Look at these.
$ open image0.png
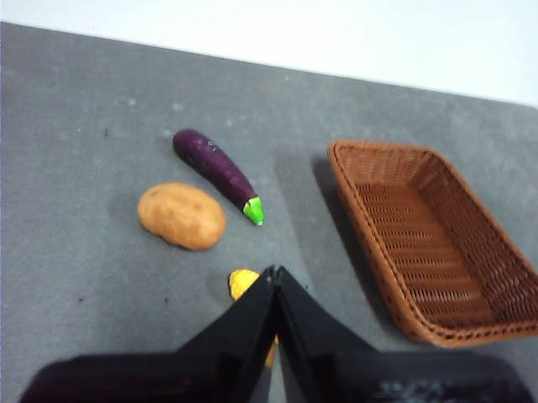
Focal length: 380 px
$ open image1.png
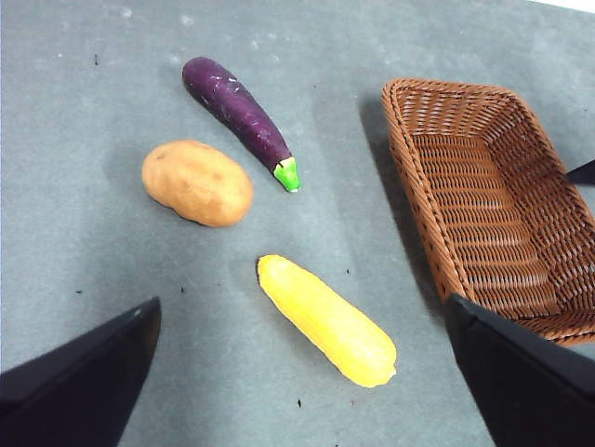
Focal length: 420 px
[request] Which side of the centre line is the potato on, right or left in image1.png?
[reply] Left
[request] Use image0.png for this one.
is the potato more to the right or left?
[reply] Left
